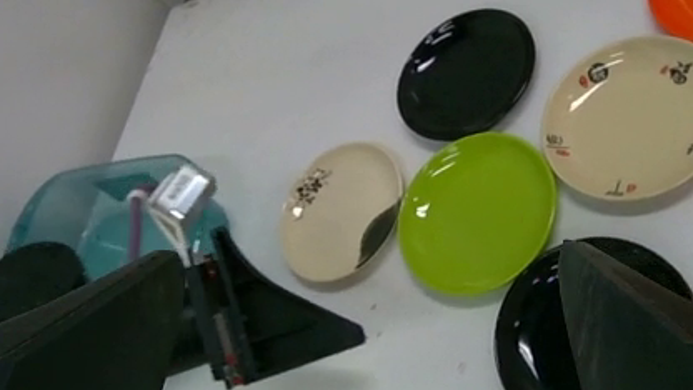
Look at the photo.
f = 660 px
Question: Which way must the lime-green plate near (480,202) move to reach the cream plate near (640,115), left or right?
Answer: right

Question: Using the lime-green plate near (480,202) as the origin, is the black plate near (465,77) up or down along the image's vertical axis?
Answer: up

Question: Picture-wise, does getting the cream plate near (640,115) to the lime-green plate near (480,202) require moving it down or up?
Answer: down

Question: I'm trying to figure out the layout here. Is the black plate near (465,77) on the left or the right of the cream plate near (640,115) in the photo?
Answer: left

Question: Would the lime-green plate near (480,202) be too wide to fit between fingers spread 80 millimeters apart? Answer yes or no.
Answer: yes

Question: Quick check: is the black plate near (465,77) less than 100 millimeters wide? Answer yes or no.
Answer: no

